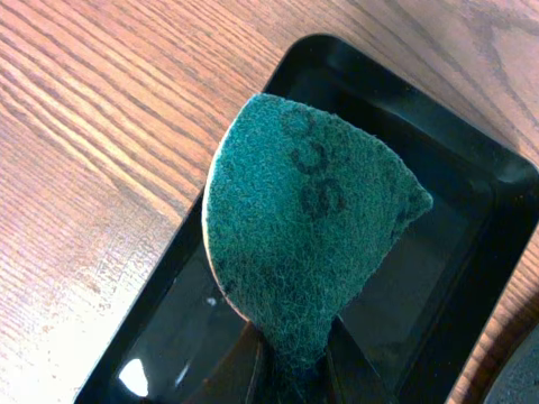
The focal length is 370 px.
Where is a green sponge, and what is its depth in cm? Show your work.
Pixel: (316, 195)
Edges: (230, 301), (358, 129)
Size in pixels = sqrt((358 - 230)^2 + (301 - 129)^2) = 214 px
Physical size: about 5.1 cm
Distance from the camera = focal length * physical size / size in pixels = 370 * 5.1 / 214 = 8.8 cm
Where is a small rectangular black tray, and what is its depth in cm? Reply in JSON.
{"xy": [416, 318], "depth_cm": 25.4}
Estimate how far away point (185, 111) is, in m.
0.24
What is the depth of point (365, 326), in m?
0.25
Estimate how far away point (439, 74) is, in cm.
26.5
